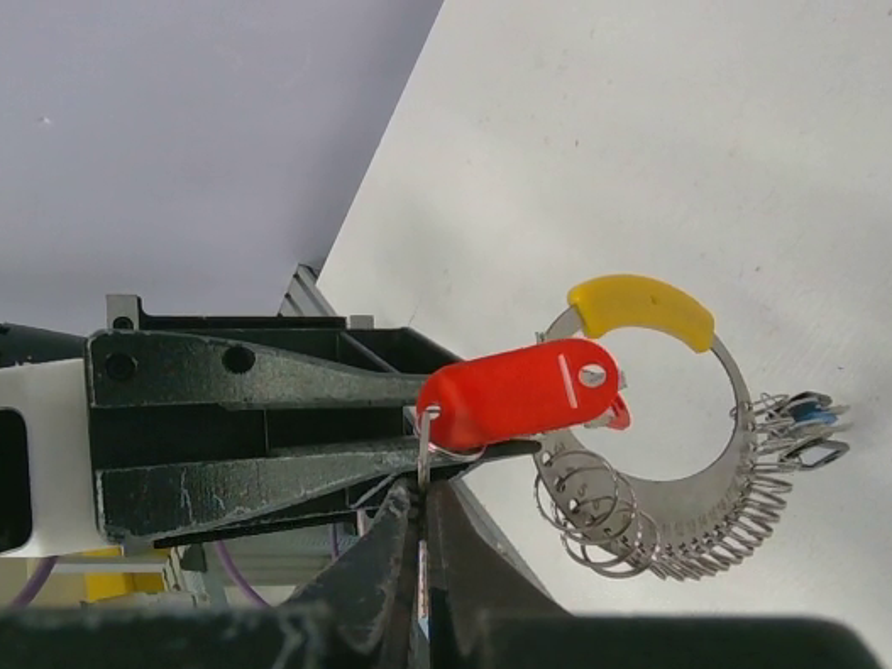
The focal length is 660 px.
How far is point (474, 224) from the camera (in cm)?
59.6
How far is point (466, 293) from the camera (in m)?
0.590
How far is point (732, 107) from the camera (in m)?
0.414
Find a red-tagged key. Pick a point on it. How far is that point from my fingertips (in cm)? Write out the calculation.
Where the fingertips would meet: at (424, 489), depth ≈ 14.9 cm
Red-tagged key: at (554, 385), depth ≈ 16.3 cm
Forward = object depth − fingertip depth = 16.3 − 14.9 = 1.4 cm
Right of the fingertips ≈ 3.2 cm
Down from the fingertips ≈ -2.4 cm
Straight-line distance = √(forward² + right² + down²) = √(1.4² + 3.2² + (-2.4)²) = 4.2 cm
